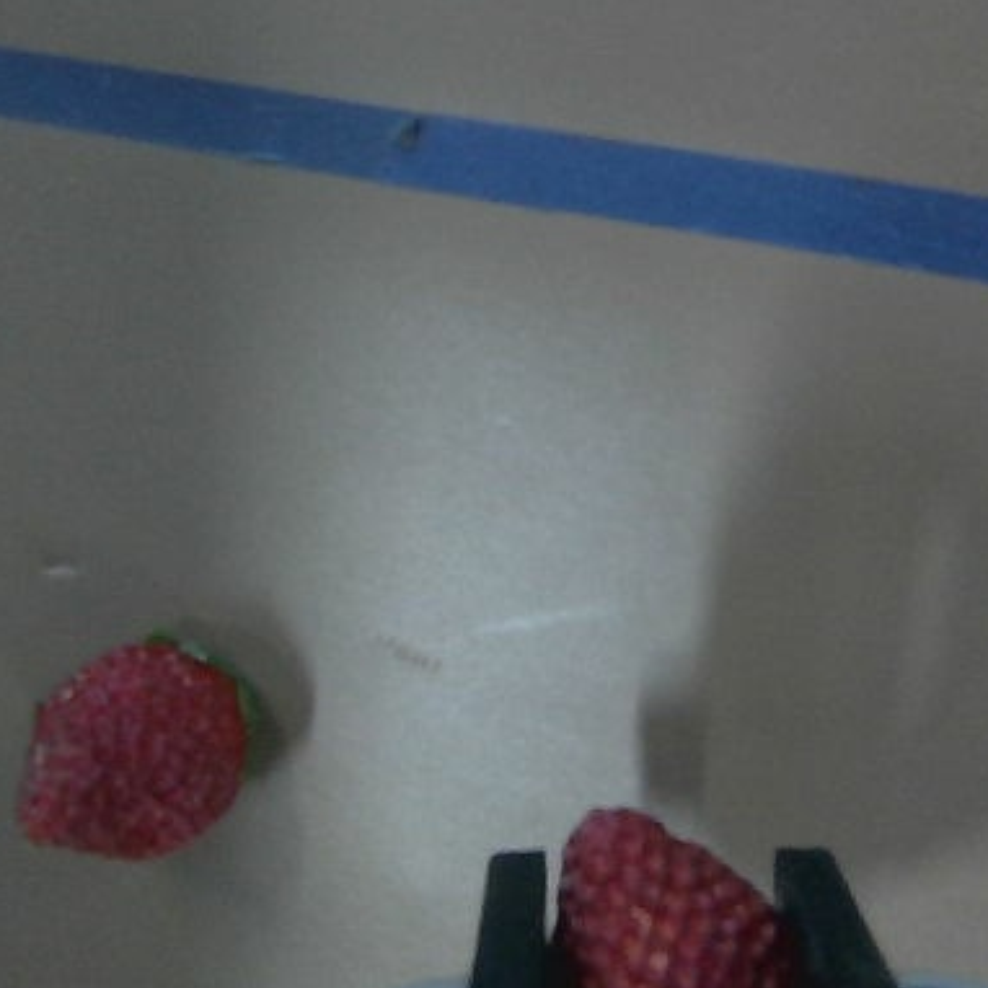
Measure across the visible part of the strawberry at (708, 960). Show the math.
Real size ~ 2.5 cm
Endpoints: (567, 960), (790, 960)
Apparent size = 790 - 567 = 223 px
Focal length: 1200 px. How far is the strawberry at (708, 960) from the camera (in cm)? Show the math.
Distance = focal length * real size / apparent size = 1200 * 2.5 / 223 = 13.5 cm
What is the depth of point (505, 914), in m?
0.141
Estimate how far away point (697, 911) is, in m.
0.133
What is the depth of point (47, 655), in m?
0.194
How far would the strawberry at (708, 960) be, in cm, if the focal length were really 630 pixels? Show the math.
Distance = focal length * real size / apparent size = 630 * 2.5 / 223 = 7.1 cm
